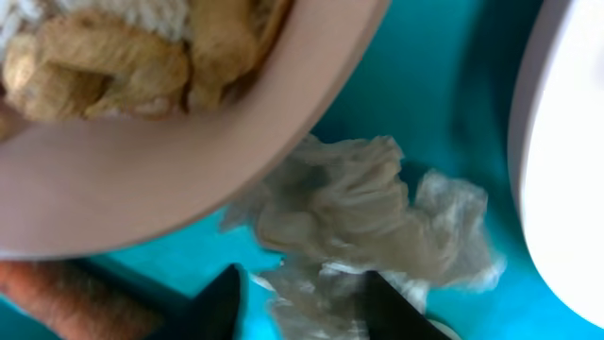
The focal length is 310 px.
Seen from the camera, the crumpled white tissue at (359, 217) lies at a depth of 8.7 cm.
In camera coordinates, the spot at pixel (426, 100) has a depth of 8.8 cm.
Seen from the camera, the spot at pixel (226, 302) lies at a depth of 7.4 cm.
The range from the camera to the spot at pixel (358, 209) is 8.6 cm.
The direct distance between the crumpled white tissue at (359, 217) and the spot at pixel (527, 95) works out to 4.9 cm.
